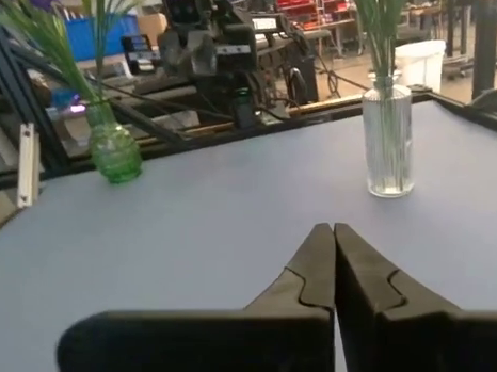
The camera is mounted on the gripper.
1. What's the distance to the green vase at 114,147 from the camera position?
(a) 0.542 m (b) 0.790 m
(a) 0.542 m
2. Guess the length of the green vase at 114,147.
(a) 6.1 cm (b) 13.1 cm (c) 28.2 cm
(b) 13.1 cm
